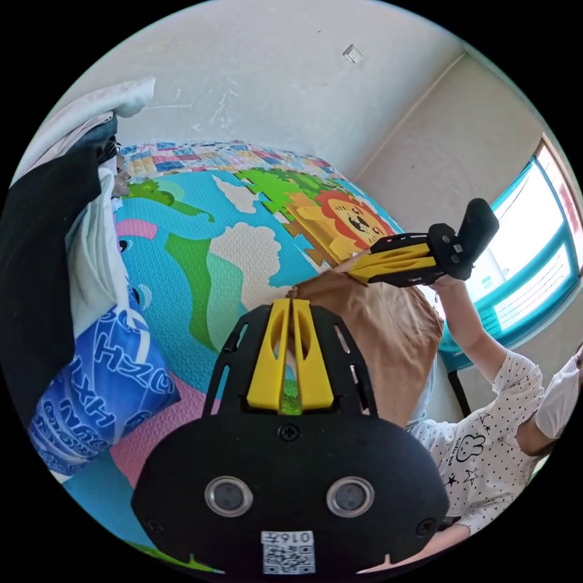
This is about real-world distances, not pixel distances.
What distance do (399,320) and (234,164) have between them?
73.4 centimetres

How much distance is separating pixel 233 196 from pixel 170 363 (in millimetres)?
398

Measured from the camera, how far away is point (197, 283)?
9.39 inches

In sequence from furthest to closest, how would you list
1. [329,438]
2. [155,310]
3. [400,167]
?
[400,167], [155,310], [329,438]

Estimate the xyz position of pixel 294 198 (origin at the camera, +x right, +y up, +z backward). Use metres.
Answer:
(0.003, 0.312, -0.492)

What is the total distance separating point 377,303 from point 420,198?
1.871m

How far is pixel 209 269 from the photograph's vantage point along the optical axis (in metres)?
0.258

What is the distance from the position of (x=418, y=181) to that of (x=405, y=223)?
509mm

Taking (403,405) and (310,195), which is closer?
(403,405)

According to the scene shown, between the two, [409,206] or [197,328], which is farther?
[409,206]

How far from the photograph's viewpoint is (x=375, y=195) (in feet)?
5.519

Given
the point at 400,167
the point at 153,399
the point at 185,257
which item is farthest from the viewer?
the point at 400,167

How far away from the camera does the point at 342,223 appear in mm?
527

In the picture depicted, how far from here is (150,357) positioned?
8.3 centimetres

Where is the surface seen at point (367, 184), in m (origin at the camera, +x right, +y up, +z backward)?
(0.890, 1.331, -1.668)

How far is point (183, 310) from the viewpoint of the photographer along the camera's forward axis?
211 millimetres

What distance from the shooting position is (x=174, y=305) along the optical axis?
20.8 centimetres

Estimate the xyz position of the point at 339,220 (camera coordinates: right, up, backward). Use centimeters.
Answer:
(15.8, 25.9, -53.3)

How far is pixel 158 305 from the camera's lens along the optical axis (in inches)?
7.76

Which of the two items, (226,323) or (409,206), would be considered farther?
(409,206)

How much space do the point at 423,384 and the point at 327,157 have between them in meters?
1.588

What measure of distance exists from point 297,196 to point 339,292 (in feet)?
1.256

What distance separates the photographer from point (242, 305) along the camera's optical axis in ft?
0.825
